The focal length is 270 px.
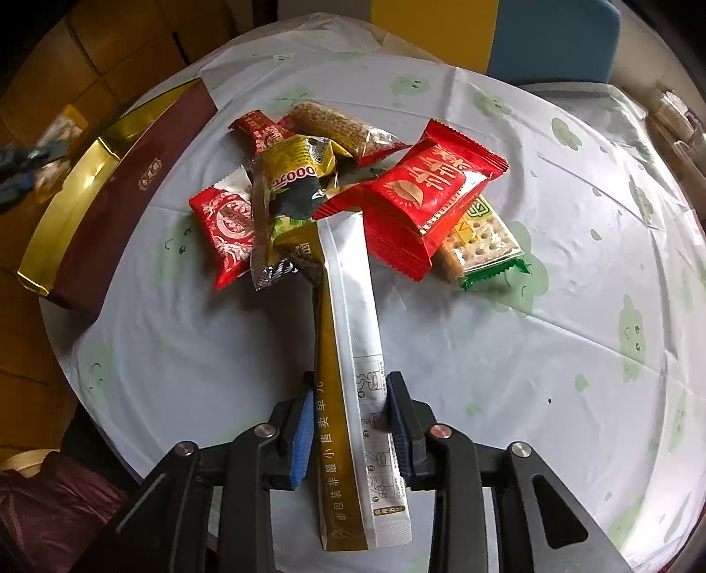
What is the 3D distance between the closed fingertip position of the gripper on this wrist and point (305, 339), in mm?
32

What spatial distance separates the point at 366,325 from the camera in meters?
0.10

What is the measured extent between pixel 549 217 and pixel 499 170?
0.06 meters

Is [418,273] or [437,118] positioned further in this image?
[437,118]

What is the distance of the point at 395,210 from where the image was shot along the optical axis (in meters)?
0.12

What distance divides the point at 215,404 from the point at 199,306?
6.0 cm

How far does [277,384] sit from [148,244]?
158 mm

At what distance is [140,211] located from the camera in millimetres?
176

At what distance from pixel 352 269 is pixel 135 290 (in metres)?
0.17

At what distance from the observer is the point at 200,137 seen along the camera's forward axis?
0.21 metres

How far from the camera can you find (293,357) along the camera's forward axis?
0.14 meters

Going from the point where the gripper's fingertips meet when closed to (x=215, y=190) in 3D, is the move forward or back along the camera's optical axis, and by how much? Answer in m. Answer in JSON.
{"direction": "forward", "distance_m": 0.033}

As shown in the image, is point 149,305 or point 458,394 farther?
point 149,305

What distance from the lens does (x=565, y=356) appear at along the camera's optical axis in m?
0.12

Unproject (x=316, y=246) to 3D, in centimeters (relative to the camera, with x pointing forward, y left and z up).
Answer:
(11.0, 1.3, 2.6)

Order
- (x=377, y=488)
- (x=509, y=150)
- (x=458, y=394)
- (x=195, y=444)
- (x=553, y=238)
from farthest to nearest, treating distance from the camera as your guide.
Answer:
(x=509, y=150), (x=553, y=238), (x=458, y=394), (x=377, y=488), (x=195, y=444)

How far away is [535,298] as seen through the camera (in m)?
0.14

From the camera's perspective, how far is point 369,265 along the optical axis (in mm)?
150

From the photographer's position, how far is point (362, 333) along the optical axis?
102 millimetres

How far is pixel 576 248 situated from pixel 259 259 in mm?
216

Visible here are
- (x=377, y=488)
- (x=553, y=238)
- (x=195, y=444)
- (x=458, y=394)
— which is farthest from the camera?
(x=553, y=238)

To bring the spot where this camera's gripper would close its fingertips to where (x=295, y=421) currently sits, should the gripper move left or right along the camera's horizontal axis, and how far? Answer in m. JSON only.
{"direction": "left", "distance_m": 0.018}

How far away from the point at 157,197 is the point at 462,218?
0.25m

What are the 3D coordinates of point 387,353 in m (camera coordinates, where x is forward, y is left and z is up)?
(0.133, -0.019, -0.023)

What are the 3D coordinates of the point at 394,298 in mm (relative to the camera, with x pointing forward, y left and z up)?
(142, -24, 5)

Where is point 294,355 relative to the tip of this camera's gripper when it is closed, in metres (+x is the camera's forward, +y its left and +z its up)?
(0.006, 0.029, 0.012)

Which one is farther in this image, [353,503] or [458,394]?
[458,394]
